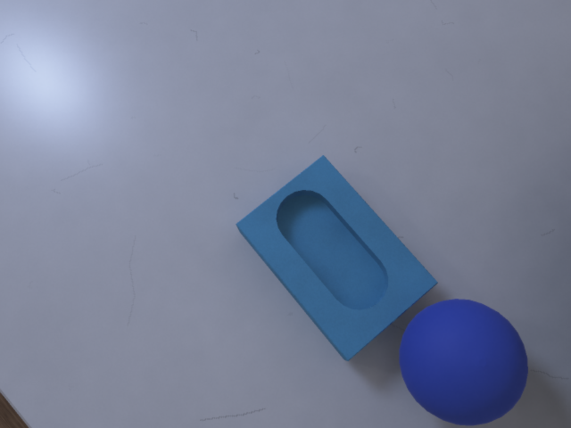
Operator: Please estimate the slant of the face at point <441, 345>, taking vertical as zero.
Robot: approximately 53 deg
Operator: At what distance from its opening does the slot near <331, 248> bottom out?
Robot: approximately 1.0 cm
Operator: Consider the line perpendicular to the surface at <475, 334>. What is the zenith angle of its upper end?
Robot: approximately 23 deg
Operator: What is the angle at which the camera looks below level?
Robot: approximately 76 deg
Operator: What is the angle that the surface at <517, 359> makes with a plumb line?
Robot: approximately 51 deg
